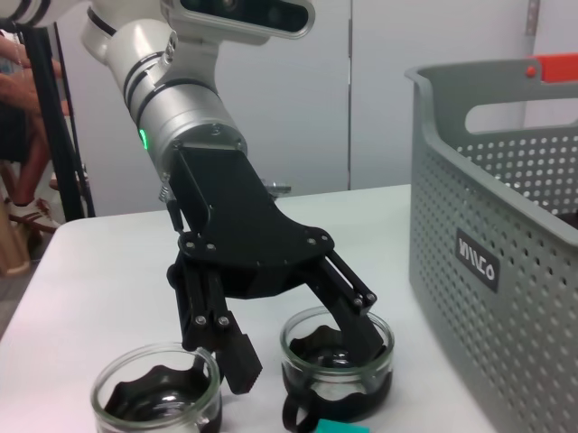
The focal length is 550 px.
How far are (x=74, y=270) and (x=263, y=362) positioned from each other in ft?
0.822

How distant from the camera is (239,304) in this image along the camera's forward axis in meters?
0.485

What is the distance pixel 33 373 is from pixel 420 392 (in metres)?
0.283

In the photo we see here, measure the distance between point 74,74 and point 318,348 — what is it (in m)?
0.543

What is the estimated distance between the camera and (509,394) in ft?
1.038

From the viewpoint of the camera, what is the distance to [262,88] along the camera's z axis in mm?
752

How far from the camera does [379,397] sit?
35.6 centimetres

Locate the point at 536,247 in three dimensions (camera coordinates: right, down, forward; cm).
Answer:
(11.9, 1.4, 27.2)

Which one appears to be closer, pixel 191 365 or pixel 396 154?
pixel 191 365

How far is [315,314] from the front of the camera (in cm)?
40.5

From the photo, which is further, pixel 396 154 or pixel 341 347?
pixel 396 154

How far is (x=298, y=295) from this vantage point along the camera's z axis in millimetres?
495

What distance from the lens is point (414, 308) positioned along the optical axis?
1.536 ft

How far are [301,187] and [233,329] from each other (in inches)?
22.66

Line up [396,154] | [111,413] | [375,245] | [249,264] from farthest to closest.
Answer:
[396,154] → [375,245] → [111,413] → [249,264]

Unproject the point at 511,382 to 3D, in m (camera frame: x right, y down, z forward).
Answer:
(0.123, 0.092, 0.312)

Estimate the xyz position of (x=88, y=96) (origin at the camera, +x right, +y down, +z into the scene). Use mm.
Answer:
(-278, -169, 748)

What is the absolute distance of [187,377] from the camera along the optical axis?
361mm

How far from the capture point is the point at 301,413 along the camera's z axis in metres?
0.359

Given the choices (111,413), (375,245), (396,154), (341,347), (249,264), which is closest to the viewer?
(249,264)

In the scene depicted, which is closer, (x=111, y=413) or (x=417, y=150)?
(x=111, y=413)

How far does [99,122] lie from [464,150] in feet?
1.673

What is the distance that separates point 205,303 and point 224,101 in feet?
1.760
